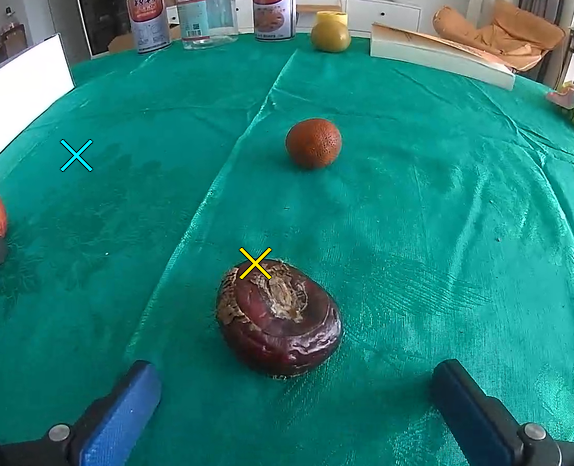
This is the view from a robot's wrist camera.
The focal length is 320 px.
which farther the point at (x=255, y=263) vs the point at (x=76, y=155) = point at (x=76, y=155)
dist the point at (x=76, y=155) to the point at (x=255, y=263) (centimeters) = 22.4
